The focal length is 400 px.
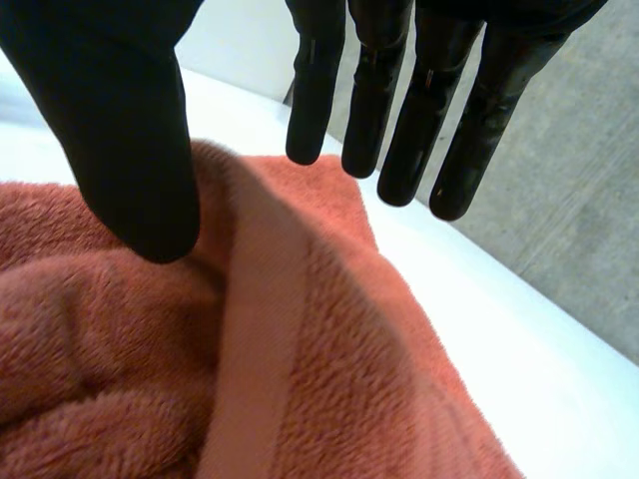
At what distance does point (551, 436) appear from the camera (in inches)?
8.99

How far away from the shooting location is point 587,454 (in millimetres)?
231

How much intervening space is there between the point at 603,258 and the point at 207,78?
0.647m

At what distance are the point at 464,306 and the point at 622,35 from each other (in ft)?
1.323

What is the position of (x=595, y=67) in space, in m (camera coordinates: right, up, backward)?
(0.346, 0.209, -0.482)

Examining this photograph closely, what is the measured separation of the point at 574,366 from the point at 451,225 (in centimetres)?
28.6

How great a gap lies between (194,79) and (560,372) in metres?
0.603

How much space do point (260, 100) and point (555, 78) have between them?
1.557 ft

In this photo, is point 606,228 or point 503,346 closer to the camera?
point 503,346

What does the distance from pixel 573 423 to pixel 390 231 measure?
22.7 cm

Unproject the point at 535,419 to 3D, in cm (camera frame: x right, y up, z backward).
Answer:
(13.3, -11.1, -23.6)

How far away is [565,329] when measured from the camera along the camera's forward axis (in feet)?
1.397

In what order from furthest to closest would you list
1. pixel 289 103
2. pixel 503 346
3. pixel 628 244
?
pixel 289 103
pixel 628 244
pixel 503 346

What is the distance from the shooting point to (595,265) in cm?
47.8

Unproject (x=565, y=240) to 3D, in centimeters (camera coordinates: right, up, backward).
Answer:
(31.9, -0.6, -49.9)

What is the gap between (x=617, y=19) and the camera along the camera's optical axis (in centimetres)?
46.8

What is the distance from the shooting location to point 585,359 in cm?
37.5

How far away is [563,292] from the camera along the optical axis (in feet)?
1.640

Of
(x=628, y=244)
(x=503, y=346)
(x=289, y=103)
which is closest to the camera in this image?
(x=503, y=346)

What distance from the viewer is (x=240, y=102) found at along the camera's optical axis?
0.622 meters

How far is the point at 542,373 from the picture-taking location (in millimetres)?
297

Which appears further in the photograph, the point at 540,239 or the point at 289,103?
the point at 289,103

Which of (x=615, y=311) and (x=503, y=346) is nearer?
(x=503, y=346)
